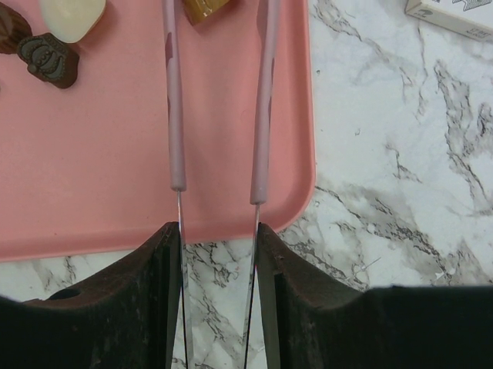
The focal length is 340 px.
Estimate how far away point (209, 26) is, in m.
0.184
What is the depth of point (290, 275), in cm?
8.5
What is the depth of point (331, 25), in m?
0.194
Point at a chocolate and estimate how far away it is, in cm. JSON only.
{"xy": [50, 58], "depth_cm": 16.5}
